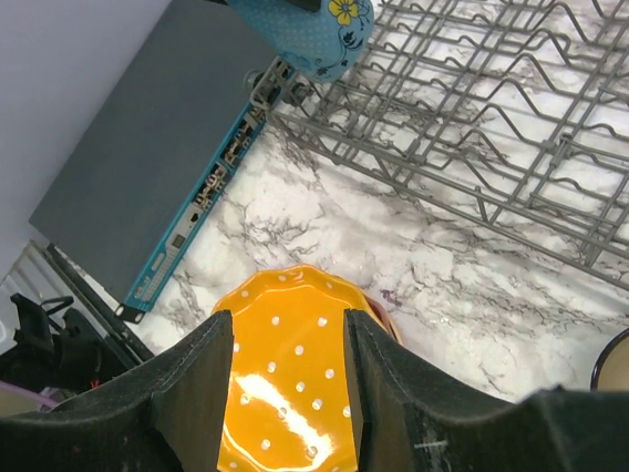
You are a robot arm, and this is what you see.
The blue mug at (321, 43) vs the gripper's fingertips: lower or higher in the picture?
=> Higher.
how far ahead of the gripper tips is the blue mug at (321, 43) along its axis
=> 26.8 centimetres.
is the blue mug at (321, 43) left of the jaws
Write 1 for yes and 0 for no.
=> 0
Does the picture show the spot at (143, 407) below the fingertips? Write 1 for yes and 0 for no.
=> 1.
